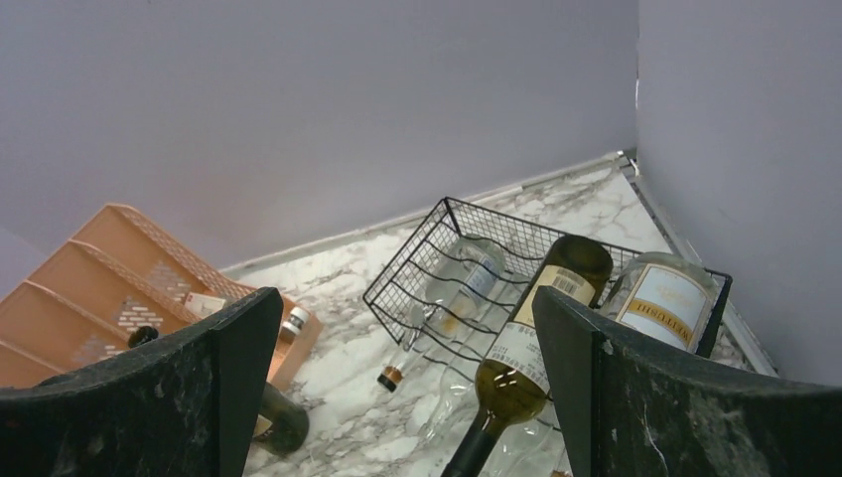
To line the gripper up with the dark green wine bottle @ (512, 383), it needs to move 9.0 centimetres to the right.
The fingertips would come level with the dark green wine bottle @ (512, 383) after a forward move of 7.7 centimetres.
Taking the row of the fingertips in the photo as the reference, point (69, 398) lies below it.
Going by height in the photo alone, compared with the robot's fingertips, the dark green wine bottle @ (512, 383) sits lower.
